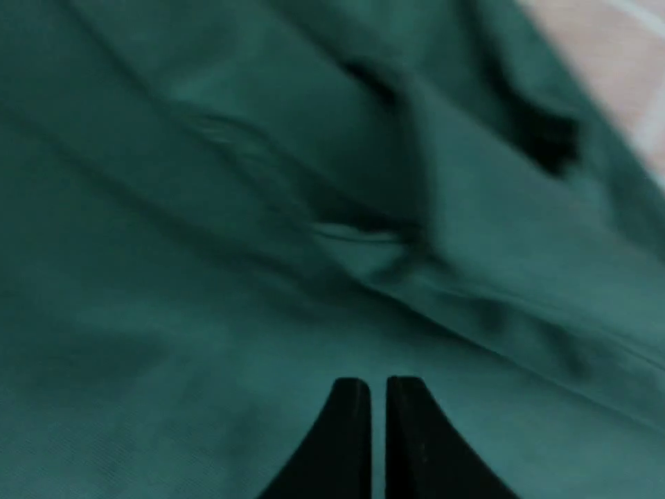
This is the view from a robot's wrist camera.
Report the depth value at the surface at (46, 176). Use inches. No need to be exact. 8 inches.
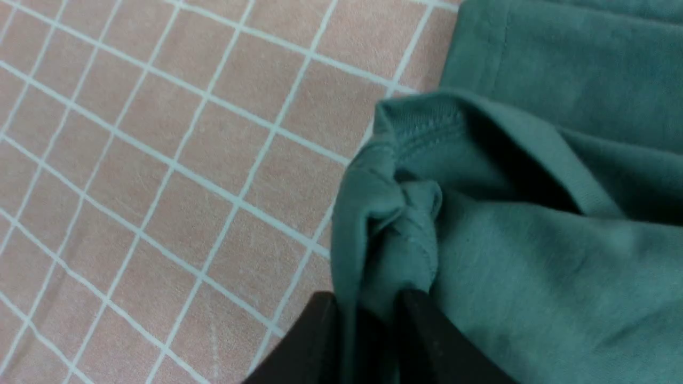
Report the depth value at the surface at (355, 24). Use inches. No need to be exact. 9 inches.
